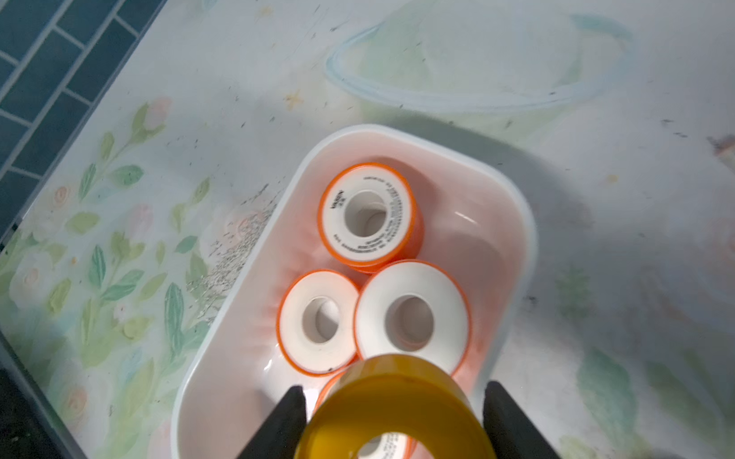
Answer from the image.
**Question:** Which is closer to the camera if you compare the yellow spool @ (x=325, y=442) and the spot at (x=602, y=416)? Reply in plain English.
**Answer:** Looking at the yellow spool @ (x=325, y=442) and the spot at (x=602, y=416), the camera sits closer to the yellow spool @ (x=325, y=442).

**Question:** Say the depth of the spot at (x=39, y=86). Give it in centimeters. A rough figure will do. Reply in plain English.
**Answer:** The range from the camera to the spot at (x=39, y=86) is 45 centimeters.

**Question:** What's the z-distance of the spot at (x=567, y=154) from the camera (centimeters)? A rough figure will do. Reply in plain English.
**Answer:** Seen from the camera, the spot at (x=567, y=154) lies at a depth of 23 centimeters.

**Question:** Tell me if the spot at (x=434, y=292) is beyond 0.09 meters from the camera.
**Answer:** yes

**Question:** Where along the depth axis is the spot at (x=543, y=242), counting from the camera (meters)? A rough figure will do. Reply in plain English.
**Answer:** The spot at (x=543, y=242) appears at a camera distance of 0.22 meters.

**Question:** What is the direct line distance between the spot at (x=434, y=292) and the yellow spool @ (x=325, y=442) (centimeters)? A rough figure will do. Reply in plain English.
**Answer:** The actual distance between the spot at (x=434, y=292) and the yellow spool @ (x=325, y=442) is close to 12 centimeters.

